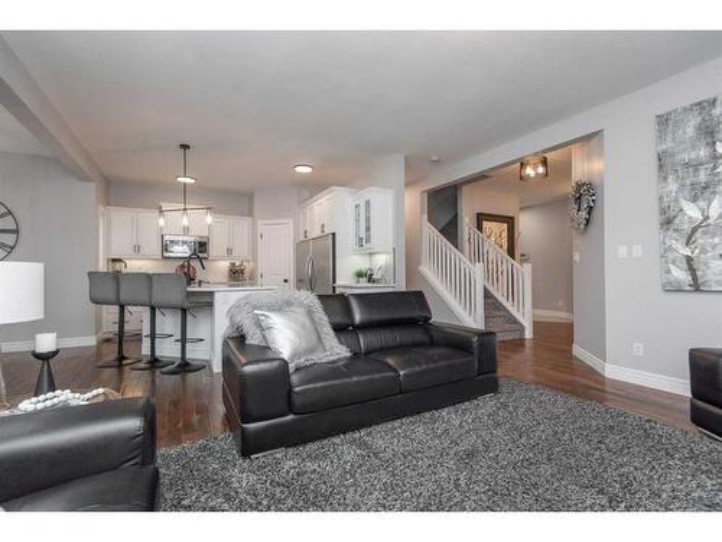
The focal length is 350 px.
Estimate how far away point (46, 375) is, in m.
1.48
